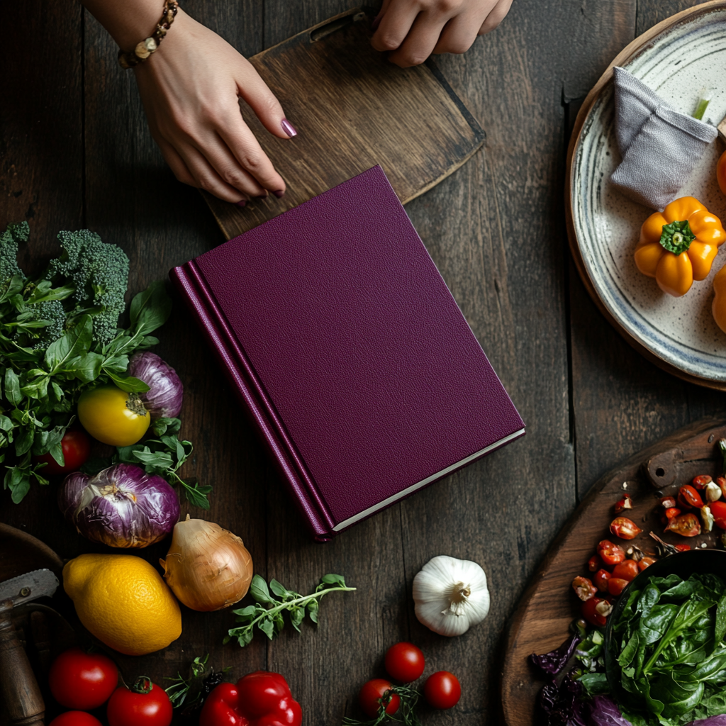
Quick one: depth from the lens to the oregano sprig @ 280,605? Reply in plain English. 69.8 centimetres or so.
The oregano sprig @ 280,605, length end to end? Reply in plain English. My estimate is 9.5 centimetres.
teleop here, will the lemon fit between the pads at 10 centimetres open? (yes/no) yes
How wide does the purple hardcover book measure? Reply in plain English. Close to 16.4 centimetres.
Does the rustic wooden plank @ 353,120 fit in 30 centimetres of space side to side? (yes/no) yes
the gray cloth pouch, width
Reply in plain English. I'd put it at 7.0 centimetres.
